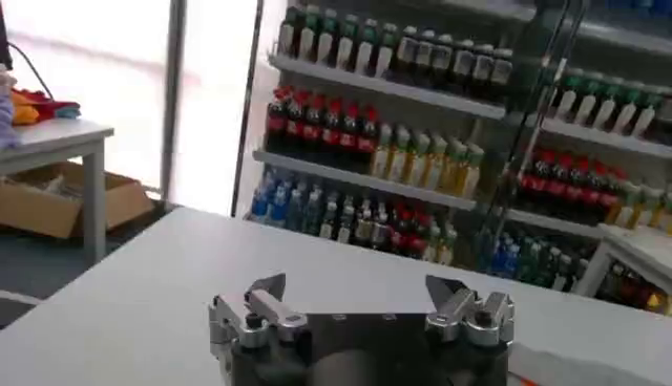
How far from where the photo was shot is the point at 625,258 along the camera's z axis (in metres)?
1.10

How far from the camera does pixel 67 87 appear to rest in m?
2.04

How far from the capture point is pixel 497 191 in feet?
4.08

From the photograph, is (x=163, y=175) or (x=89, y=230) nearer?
(x=89, y=230)

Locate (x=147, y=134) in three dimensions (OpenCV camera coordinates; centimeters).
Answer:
(-114.7, -37.9, 208.4)

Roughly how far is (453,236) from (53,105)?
1.42 metres

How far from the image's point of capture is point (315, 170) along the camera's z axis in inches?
53.05

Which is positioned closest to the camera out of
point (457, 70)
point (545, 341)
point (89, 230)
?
point (545, 341)

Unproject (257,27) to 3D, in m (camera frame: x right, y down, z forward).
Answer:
(-0.261, -0.560, 1.137)

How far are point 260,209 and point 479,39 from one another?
1178 millimetres

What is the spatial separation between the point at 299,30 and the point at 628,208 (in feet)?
4.69

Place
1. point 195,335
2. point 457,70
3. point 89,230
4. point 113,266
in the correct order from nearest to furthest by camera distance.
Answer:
point 195,335
point 113,266
point 89,230
point 457,70

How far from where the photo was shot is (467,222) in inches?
55.14

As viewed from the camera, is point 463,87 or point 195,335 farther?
point 463,87

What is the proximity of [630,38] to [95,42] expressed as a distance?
2524 millimetres

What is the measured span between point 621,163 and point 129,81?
262.1cm

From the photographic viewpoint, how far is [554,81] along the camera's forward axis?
108.2 cm

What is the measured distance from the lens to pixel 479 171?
136.2cm

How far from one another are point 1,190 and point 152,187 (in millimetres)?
691

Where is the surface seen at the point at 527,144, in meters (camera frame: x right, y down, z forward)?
(0.633, -0.177, 1.145)

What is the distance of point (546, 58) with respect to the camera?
3.580ft

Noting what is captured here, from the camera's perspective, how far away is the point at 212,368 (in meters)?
0.32

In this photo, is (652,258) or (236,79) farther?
(236,79)
